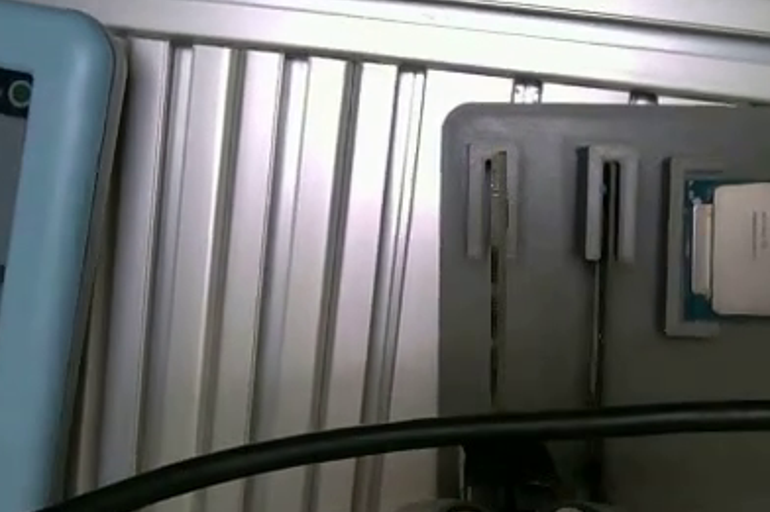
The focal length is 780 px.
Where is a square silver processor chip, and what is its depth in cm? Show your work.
Position in the image: (769, 240)
Endpoints: (769, 183), (769, 316)
Size in the image = 316 − 183 = 133 px
Actual size ≈ 4.3 cm
Depth = focal length × actual size / size in the image = 780 × 4.3 / 133 = 25.2 cm
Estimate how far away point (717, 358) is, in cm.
26.2
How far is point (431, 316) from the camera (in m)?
0.271
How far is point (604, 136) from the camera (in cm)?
25.8
